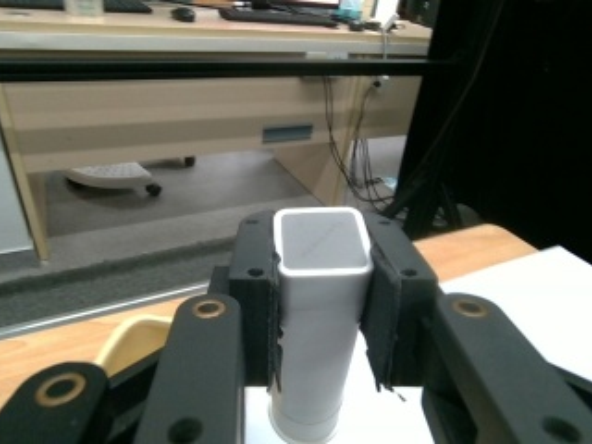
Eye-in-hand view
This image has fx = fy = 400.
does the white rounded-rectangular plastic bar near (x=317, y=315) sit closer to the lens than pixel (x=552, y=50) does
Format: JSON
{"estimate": true}

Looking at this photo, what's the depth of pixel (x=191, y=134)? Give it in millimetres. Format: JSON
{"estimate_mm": 1341}

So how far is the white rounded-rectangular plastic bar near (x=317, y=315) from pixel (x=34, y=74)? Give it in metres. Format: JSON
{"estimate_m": 0.914}

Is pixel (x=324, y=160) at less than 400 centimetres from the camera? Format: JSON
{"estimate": true}

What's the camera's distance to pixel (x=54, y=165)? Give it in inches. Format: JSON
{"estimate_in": 46.6}

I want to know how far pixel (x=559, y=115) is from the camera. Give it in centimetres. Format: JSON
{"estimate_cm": 129.6}

